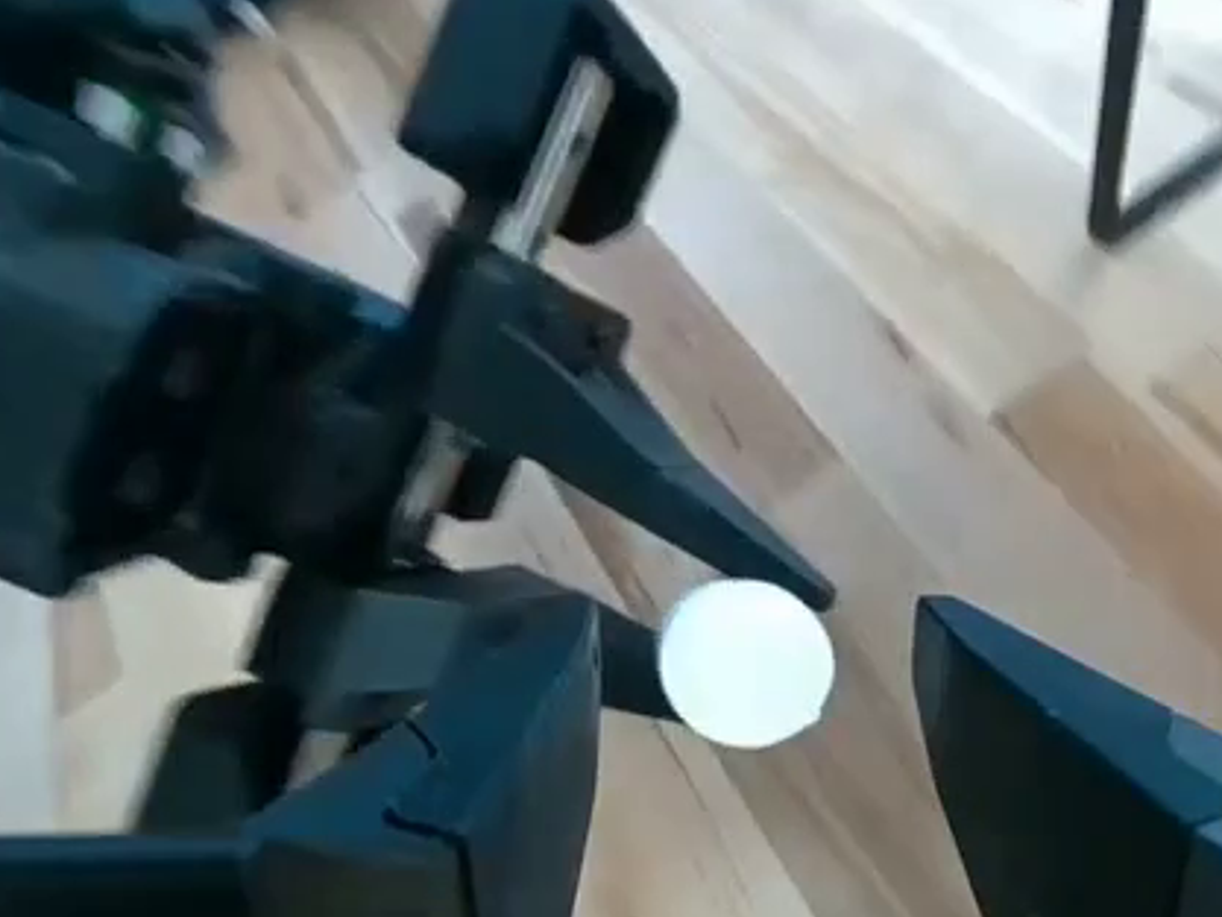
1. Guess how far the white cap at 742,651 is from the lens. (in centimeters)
14.3 centimetres.
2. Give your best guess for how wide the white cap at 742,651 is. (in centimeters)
2.6 centimetres.
